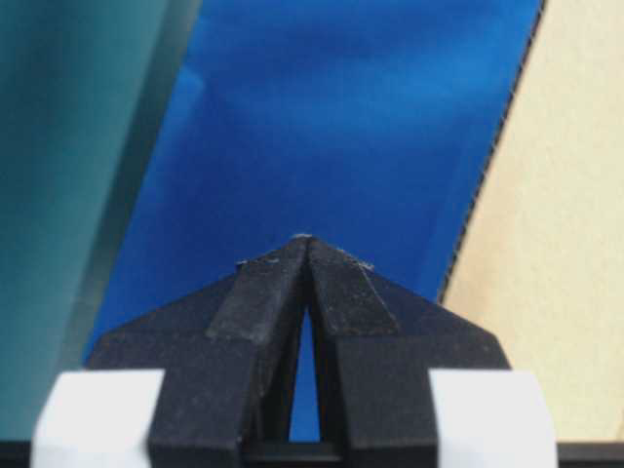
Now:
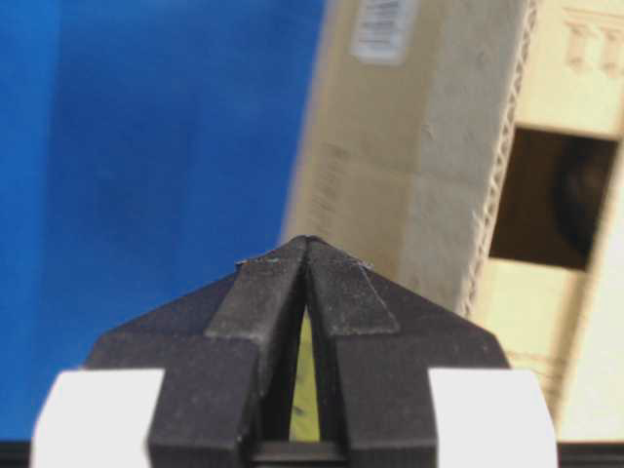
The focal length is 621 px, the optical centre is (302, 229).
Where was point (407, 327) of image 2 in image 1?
on the gripper
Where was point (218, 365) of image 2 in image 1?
on the gripper
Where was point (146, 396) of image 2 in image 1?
on the gripper
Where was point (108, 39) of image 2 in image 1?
[361, 147]
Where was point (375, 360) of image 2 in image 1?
on the gripper
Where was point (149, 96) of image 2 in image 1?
[393, 208]
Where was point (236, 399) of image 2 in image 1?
on the gripper
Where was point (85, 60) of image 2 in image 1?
[334, 165]
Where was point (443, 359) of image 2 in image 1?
on the gripper
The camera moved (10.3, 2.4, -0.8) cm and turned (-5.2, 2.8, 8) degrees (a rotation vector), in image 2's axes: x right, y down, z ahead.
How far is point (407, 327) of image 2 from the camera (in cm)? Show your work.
Match in image 1: it moves with the camera, so can't triangulate
Depth ≈ 8.4 cm
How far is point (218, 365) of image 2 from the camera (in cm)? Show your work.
Match in image 1: it moves with the camera, so can't triangulate
Depth ≈ 7.3 cm
